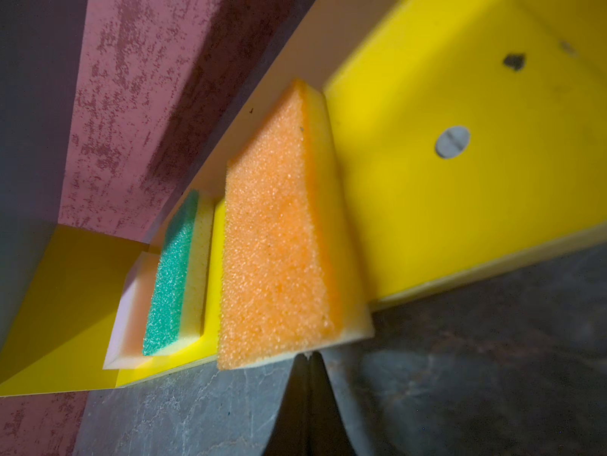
**Question:** I'd like the distance from the camera to the surface at <458, 424>. (in centimeters)
**Answer:** 7.0 centimeters

**Question:** The surface at <421, 423> — depth? (in centimeters)
**Answer:** 7.6 centimeters

**Question:** Any idea how far the surface at <378, 59> is from the surface at <134, 387>? (in centimeters)
**Answer:** 40.5 centimeters

**Question:** Distance of the surface at <520, 258> from the lens? (in centimeters)
**Answer:** 6.2 centimeters

**Question:** Which sits further from the lens, the surface at <86, 349> or the surface at <378, 59>?
**Answer:** The surface at <86, 349>

**Question:** Checking: how far is the surface at <134, 387> from my camera right now? (in centimeters)
**Answer:** 31.8 centimeters

